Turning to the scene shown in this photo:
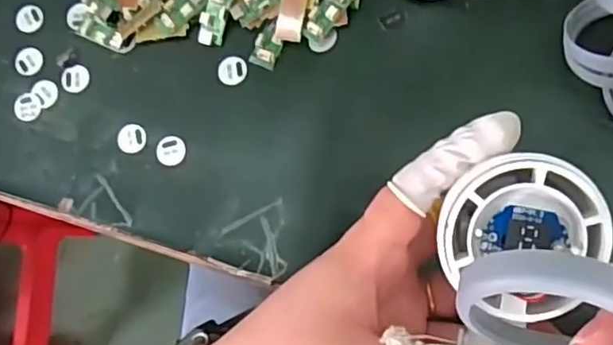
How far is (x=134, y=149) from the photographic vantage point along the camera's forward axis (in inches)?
14.20

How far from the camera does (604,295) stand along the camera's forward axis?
0.525ft

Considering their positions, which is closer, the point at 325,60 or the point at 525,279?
the point at 525,279

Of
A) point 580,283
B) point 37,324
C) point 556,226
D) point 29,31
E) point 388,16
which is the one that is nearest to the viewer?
point 580,283

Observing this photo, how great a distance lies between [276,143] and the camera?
35.0cm

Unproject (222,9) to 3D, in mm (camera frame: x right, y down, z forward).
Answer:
(-47, -93, 363)

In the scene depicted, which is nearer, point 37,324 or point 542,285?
point 542,285

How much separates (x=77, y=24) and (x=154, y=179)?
111 mm

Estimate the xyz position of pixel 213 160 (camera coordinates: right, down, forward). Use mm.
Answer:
(-52, -6, 352)

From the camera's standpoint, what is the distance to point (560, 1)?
331 mm

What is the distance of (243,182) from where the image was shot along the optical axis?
0.346 metres

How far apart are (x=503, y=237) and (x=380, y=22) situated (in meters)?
0.175

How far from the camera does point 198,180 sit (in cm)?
35.0

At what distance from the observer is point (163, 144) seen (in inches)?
14.08

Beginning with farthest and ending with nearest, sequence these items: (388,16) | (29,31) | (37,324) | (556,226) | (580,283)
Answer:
1. (37,324)
2. (29,31)
3. (388,16)
4. (556,226)
5. (580,283)

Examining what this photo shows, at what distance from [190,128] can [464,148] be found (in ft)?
0.597

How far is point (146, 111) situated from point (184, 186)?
52 millimetres

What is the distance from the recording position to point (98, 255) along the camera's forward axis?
1.115m

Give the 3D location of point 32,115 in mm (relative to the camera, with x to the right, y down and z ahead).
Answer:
(-163, -33, 379)

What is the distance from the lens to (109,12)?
14.75 inches

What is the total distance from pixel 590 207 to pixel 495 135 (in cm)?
4.7

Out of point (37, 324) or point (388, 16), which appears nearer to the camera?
point (388, 16)

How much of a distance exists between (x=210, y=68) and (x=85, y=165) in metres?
0.091
